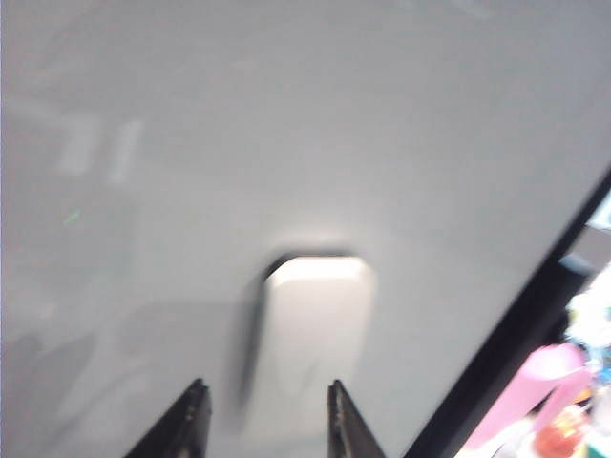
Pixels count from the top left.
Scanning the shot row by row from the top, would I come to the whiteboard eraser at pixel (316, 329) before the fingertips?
Yes.
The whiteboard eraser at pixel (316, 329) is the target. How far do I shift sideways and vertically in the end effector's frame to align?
Right by 0.010 metres, down by 0.112 metres.
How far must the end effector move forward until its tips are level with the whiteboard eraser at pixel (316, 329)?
0.134 metres.
